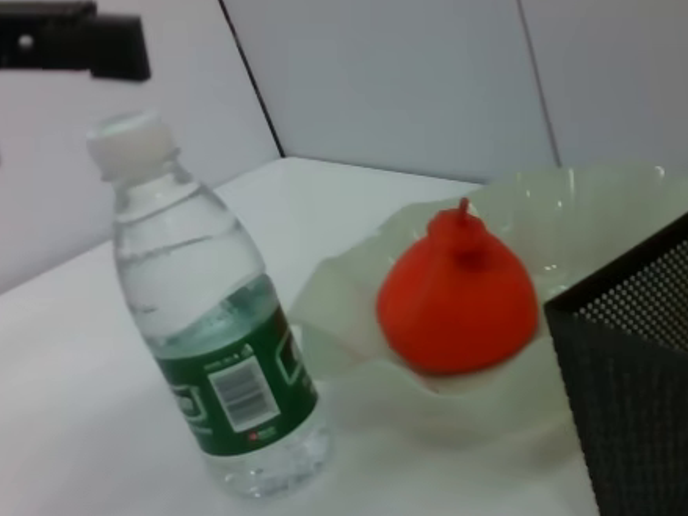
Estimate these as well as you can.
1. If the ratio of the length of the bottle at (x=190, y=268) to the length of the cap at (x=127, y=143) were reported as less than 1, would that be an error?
Yes
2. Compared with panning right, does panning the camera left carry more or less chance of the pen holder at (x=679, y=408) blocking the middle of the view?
Less
